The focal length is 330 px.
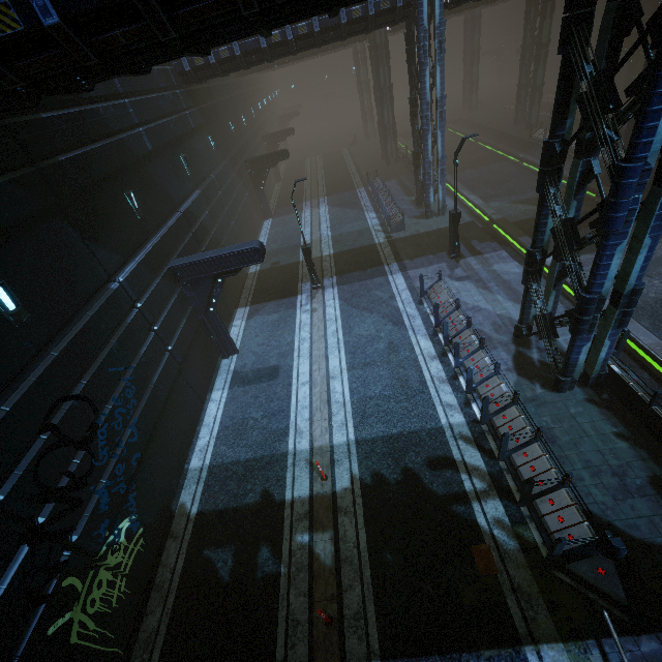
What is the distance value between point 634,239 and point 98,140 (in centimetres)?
1494

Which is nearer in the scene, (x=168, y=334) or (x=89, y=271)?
(x=89, y=271)

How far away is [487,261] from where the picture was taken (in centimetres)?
1675

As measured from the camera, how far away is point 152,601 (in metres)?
8.45

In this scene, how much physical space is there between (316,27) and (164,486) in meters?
20.6

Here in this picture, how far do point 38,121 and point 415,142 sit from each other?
776 inches

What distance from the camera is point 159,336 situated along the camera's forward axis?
36.8ft

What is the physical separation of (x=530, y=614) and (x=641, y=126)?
955 centimetres

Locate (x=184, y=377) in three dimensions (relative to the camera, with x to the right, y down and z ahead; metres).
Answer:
(-5.51, 1.73, 12.46)

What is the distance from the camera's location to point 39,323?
730 centimetres

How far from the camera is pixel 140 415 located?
9.45 metres

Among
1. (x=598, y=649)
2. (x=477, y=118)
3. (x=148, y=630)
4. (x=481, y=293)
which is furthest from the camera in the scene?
(x=477, y=118)

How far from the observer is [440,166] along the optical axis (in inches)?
787

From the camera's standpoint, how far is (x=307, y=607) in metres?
7.66

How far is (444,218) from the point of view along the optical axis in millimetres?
21594

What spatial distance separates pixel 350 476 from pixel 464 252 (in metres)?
13.5

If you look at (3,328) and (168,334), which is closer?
(3,328)

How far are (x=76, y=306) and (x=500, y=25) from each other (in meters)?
78.5

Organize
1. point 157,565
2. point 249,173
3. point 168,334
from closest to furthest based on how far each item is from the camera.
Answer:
point 157,565 → point 168,334 → point 249,173

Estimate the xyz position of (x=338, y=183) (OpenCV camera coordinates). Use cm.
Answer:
(77, -1471, 3303)

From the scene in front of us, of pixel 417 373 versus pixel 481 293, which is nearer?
pixel 417 373

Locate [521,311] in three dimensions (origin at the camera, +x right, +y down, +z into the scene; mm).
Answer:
(6716, -673, 11648)

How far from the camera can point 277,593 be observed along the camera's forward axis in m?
7.98
